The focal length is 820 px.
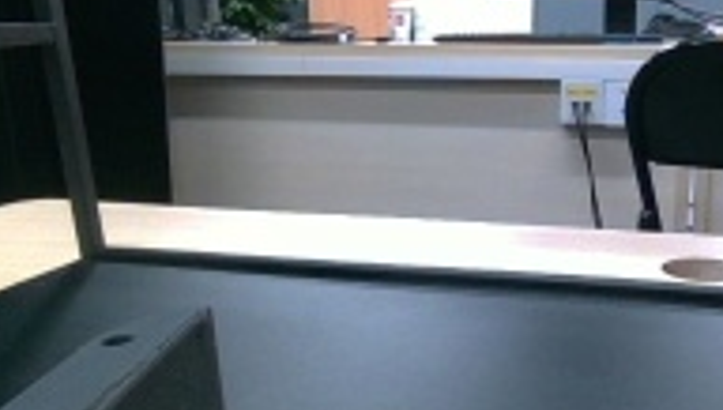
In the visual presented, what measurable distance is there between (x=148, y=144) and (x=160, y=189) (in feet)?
0.288

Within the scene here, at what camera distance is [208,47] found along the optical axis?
6.132 feet

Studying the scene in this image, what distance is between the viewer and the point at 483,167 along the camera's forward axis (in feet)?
5.561

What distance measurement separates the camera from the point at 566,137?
1612mm

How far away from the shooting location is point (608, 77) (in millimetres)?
1559

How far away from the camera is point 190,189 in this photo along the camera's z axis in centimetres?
198.8

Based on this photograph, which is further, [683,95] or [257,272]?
[683,95]

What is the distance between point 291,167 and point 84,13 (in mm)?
523

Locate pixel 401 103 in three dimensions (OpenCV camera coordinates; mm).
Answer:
(89, -208, 1741)

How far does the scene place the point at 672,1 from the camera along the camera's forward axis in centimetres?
196.8

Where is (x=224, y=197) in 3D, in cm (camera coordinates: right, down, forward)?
(-29.8, -1.2, 195.7)

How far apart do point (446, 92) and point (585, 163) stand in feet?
1.046

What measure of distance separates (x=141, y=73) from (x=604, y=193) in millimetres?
897

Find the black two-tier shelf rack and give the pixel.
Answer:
[480, 381]

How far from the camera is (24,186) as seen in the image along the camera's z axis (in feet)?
4.390

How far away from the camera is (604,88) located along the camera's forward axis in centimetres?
156.1
